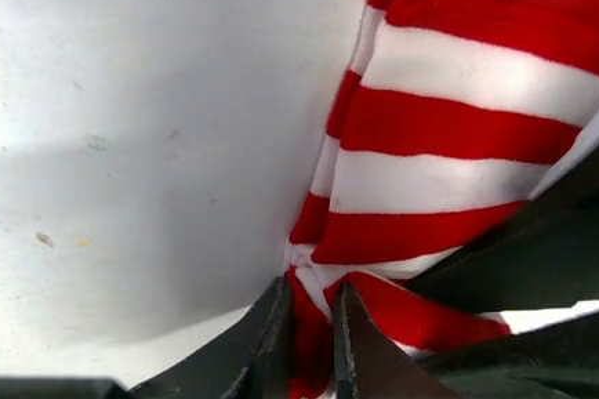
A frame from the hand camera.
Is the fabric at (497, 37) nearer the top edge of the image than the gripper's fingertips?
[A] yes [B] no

[A]

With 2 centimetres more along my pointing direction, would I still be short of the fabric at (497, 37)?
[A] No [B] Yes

[B]

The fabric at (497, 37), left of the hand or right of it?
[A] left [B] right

[B]

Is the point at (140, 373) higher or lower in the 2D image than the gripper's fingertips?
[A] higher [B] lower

[B]

